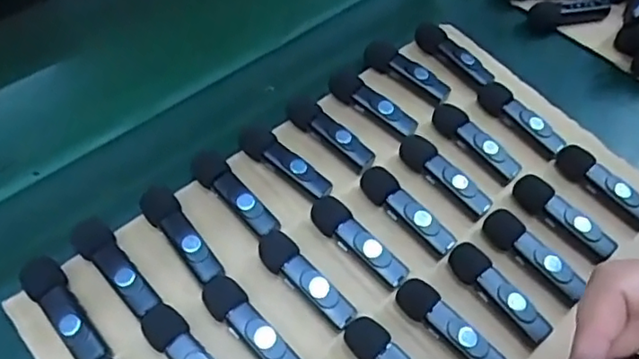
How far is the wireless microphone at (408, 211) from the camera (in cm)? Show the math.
Opposite edges: (364, 171), (448, 252)
Actual size parallel to the image plane ≈ 6.8 cm
Apparent size = √((448 − 364)² + (252 − 171)²) = 117 px
Focal length ≈ 610 px
Depth = focal length × actual size ÷ apparent size = 610 × 6.8 ÷ 117 = 35.5 cm
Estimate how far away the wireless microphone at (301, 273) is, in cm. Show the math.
Opposite edges: (262, 236), (348, 323)
Actual size parallel to the image plane ≈ 6.5 cm
Apparent size = √((348 − 262)² + (323 − 236)²) = 122 px
Depth = focal length × actual size ÷ apparent size = 610 × 6.5 ÷ 122 = 32.5 cm
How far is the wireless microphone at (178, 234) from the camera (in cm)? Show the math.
Opposite edges: (148, 189), (211, 279)
Actual size parallel to the image plane ≈ 6.0 cm
Apparent size = √((211 − 148)² + (279 − 189)²) = 110 px
Depth = focal length × actual size ÷ apparent size = 610 × 6.0 ÷ 110 = 33.3 cm
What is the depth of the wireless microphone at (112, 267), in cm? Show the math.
Opposite edges: (79, 222), (149, 310)
Actual size parallel to the image plane ≈ 5.9 cm
Apparent size = √((149 − 79)² + (310 − 222)²) = 112 px
Depth = focal length × actual size ÷ apparent size = 610 × 5.9 ÷ 112 = 32.1 cm
